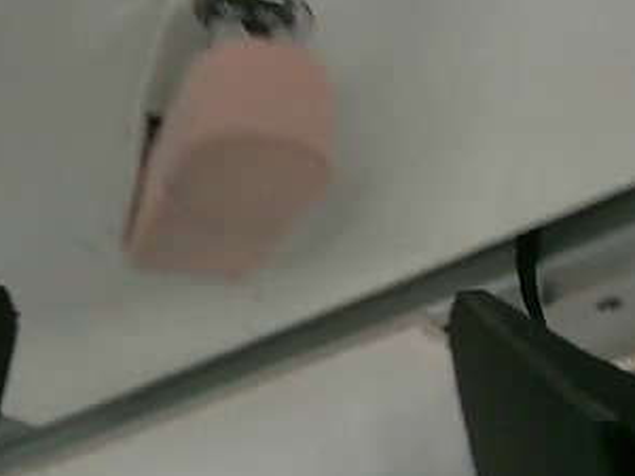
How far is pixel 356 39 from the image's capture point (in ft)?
0.480

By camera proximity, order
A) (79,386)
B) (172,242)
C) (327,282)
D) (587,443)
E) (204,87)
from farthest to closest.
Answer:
(79,386) > (327,282) > (172,242) > (204,87) > (587,443)

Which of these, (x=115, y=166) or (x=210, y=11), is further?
(x=115, y=166)

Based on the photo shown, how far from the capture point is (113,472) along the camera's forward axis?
289mm

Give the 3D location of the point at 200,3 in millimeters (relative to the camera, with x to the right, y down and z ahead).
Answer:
(-19, -37, 130)

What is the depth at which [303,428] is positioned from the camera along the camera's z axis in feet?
0.870

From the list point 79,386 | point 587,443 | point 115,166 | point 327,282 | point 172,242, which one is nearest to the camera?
point 587,443

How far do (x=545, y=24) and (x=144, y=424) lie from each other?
0.584 ft

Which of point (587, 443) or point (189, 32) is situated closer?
point (587, 443)

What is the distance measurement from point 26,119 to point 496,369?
9.8cm

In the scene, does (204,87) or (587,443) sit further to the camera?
(204,87)

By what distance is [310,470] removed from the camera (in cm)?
29.7

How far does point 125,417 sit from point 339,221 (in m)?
0.120

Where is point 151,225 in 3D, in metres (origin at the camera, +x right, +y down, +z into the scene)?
(-0.027, -0.002, 0.132)

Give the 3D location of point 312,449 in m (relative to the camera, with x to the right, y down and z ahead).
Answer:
(-0.002, 0.071, 0.280)

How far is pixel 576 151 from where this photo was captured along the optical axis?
0.176 metres

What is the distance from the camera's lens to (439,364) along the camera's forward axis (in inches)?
9.32

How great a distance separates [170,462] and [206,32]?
18.7 cm

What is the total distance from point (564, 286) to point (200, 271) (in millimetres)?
101

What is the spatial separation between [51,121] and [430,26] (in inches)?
2.92

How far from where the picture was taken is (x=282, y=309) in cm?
22.1

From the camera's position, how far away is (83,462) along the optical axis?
278 mm

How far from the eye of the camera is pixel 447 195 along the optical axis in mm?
185
